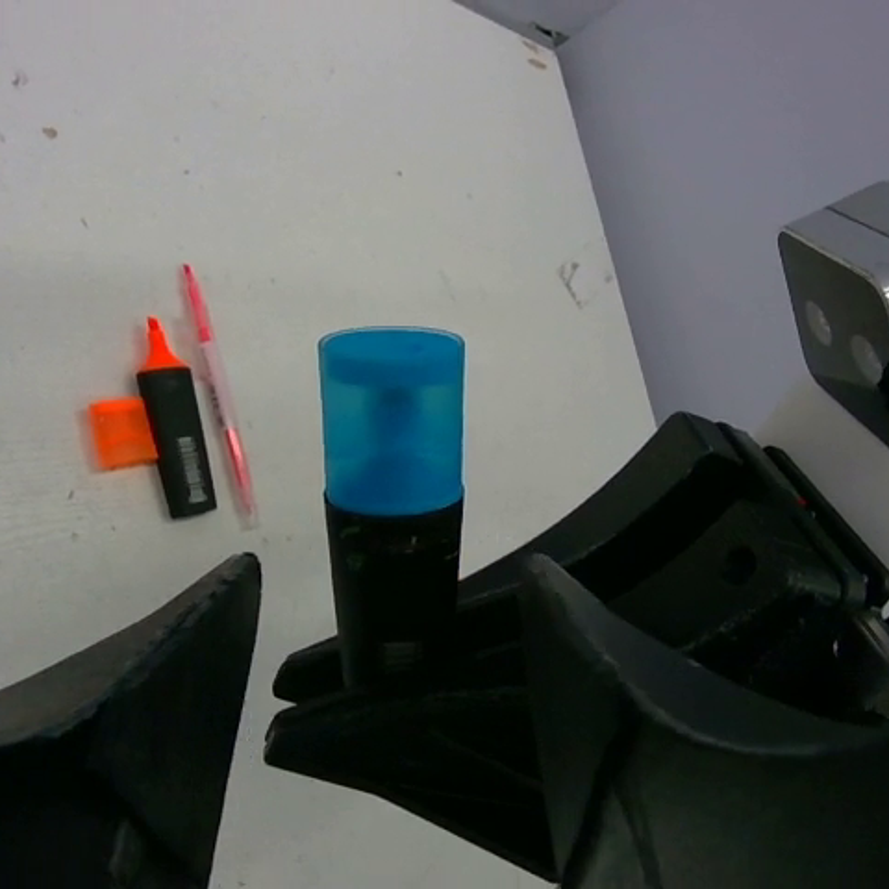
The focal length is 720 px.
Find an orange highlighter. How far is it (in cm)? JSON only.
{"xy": [165, 378], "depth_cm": 34.9}
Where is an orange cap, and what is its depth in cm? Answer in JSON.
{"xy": [121, 430], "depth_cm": 33.4}
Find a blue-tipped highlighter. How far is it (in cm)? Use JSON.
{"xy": [393, 380], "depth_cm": 12.4}
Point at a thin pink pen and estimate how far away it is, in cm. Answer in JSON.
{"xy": [215, 371], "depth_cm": 37.9}
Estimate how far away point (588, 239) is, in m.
0.712
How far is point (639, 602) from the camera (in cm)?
14.8
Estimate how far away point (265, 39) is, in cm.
46.8
